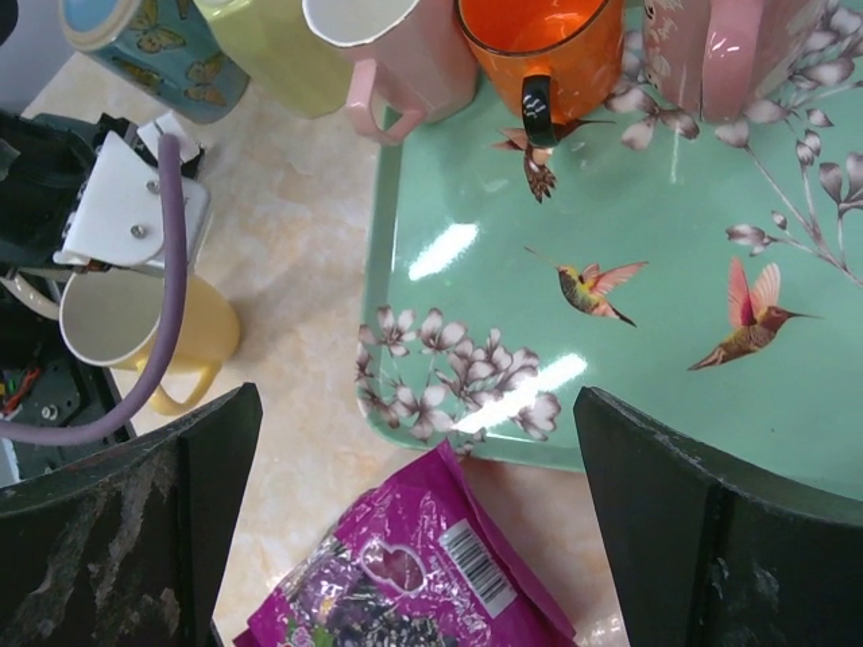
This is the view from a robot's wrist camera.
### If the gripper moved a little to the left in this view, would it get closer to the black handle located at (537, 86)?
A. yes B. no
B. no

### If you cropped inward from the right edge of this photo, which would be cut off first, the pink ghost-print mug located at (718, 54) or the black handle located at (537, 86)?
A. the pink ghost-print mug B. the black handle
A. the pink ghost-print mug

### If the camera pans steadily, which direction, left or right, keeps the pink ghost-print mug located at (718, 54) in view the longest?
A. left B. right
B. right

